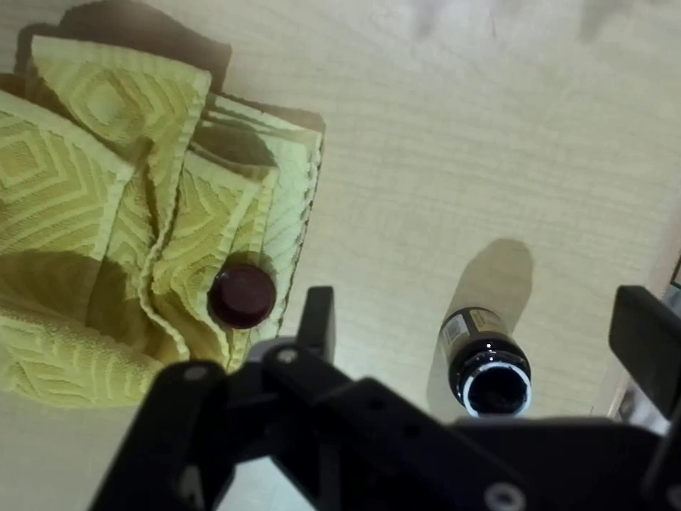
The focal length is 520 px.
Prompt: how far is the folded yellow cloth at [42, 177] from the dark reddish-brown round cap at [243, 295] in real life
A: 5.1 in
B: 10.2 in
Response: A: 5.1 in

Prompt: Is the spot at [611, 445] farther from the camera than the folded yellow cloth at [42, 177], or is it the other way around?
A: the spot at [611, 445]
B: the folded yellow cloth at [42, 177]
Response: B: the folded yellow cloth at [42, 177]

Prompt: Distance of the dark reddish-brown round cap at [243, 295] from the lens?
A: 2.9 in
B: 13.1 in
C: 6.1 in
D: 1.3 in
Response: B: 13.1 in

